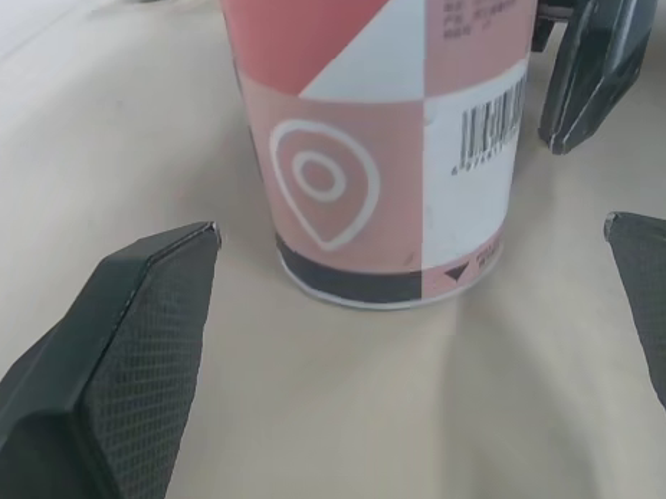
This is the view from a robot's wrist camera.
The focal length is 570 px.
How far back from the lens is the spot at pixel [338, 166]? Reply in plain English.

Maybe 11.3 centimetres.

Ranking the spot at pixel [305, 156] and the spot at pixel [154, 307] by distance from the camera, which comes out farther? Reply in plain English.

The spot at pixel [305, 156] sits farther back.

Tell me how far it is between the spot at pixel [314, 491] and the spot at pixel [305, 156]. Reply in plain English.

Around 6.5 centimetres.

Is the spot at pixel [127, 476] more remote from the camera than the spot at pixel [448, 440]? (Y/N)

N

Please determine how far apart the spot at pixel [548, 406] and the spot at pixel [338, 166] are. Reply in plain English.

They're about 6.6 centimetres apart.

